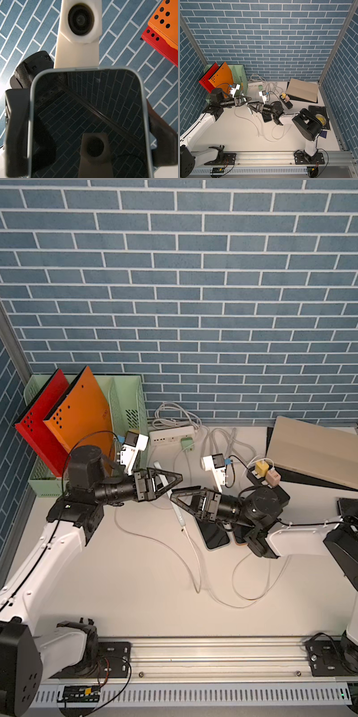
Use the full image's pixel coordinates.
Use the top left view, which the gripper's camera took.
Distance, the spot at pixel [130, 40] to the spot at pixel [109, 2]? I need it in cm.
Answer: Roughly 14 cm.
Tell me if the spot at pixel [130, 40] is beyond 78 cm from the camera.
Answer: no
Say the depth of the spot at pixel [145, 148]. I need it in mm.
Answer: It's about 86 mm away.
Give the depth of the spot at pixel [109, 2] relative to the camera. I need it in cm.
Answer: The camera is 56 cm from the spot at pixel [109, 2].
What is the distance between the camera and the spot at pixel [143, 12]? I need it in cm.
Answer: Close to 55 cm.
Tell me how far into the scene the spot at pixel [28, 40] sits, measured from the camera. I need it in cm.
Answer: Somewhere near 61 cm.
